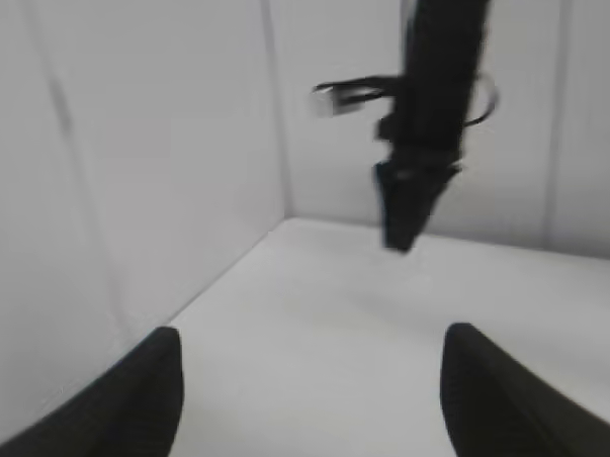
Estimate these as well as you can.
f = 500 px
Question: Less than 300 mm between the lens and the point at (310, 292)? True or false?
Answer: false

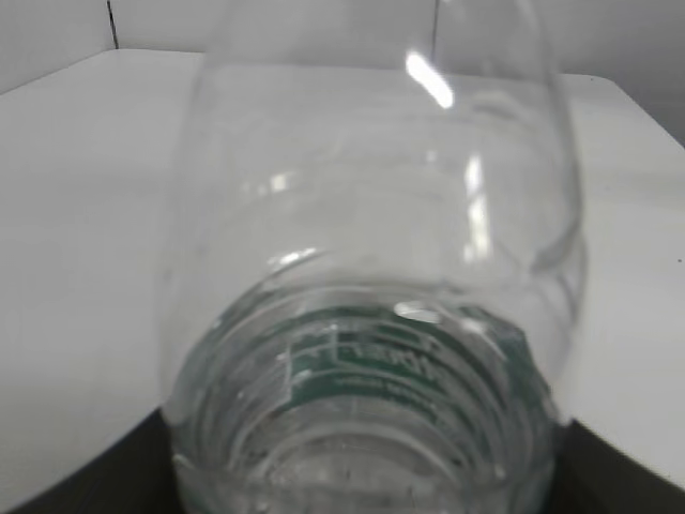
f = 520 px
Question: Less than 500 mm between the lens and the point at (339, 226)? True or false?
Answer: true

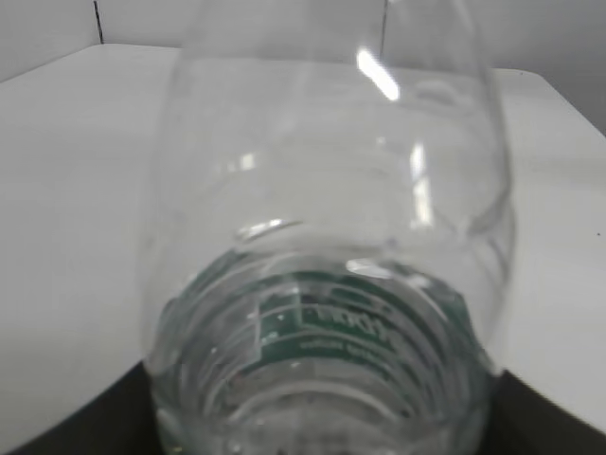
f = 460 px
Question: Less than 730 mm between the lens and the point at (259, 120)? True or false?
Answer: true

